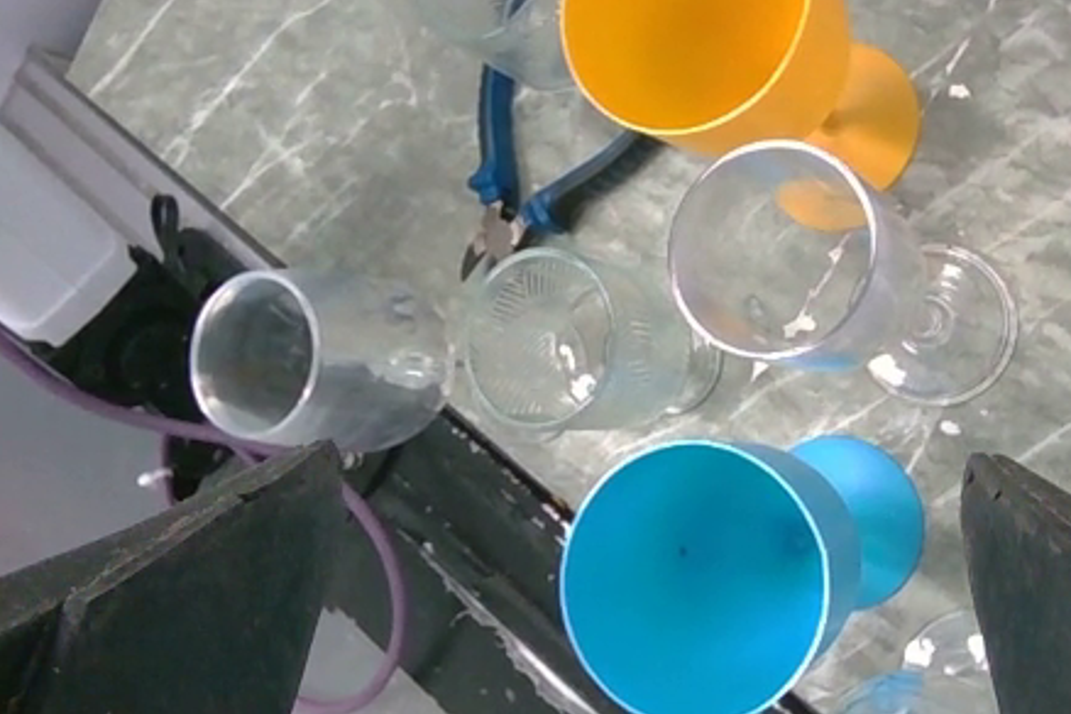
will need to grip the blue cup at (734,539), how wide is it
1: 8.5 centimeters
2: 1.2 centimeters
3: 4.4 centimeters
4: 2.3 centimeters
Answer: 1
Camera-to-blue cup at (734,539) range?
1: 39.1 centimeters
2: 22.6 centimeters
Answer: 1
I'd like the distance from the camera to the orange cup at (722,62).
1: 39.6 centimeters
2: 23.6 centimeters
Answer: 1
